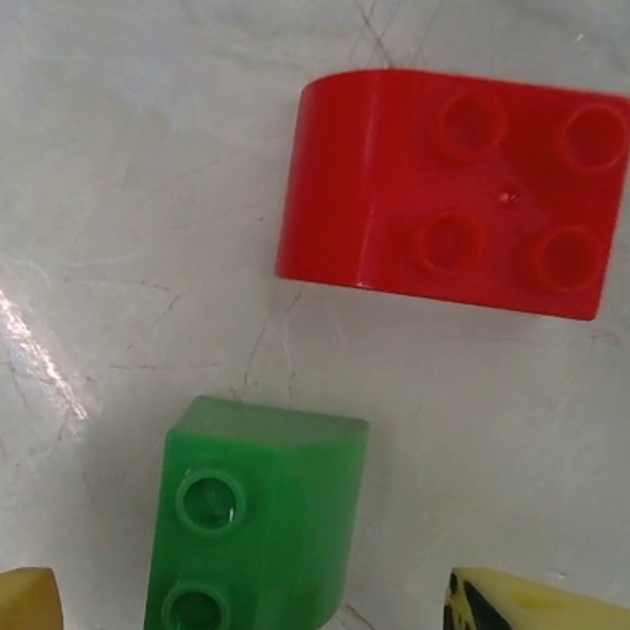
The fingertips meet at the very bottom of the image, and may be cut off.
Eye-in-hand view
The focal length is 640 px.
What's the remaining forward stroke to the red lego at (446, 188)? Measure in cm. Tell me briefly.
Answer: About 2.3 centimetres, forward only.
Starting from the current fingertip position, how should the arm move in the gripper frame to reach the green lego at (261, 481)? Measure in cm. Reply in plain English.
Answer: 0.1 centimetres right, 2.0 centimetres up and 0.2 centimetres forward in the gripper frame.
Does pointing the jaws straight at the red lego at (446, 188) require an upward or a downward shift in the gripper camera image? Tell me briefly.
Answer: Move the hand up.
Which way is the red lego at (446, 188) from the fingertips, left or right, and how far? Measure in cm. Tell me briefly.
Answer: Roughly 2.7 centimetres right.
